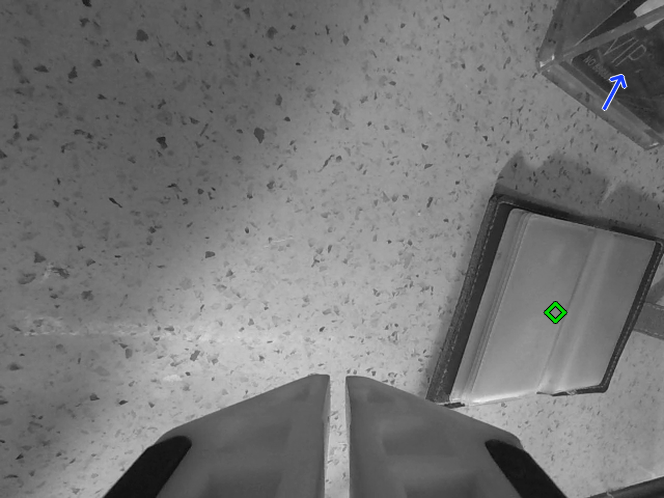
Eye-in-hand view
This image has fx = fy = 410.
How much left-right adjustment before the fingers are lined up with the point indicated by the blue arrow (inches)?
right: 4.7
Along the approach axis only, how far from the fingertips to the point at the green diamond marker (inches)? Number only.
4.0
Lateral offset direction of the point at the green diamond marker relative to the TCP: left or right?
right
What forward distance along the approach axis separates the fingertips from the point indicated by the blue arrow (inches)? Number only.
4.6
